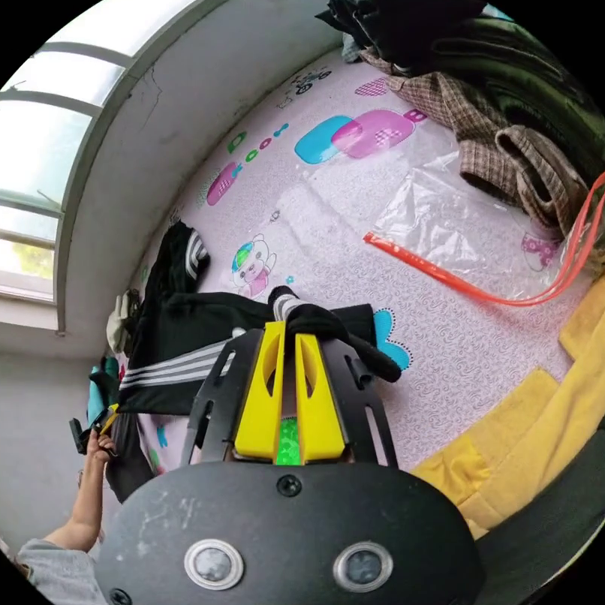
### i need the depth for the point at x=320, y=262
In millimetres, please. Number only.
292

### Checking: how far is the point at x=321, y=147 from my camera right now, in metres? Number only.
0.344

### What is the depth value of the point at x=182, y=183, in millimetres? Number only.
705

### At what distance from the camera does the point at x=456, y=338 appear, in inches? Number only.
7.2

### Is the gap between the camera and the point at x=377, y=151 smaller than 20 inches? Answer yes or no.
Yes

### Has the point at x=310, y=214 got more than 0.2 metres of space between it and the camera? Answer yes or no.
Yes

